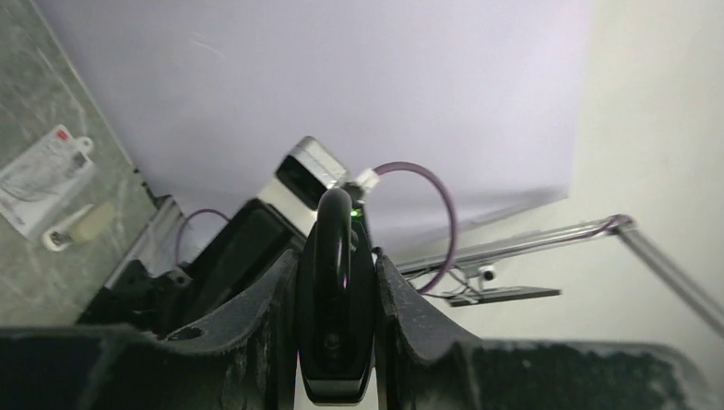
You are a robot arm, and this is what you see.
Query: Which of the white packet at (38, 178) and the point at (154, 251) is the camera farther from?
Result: point at (154, 251)
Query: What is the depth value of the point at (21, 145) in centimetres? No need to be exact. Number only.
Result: 50
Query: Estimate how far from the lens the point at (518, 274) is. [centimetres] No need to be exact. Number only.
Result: 96
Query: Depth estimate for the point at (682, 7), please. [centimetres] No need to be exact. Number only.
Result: 74
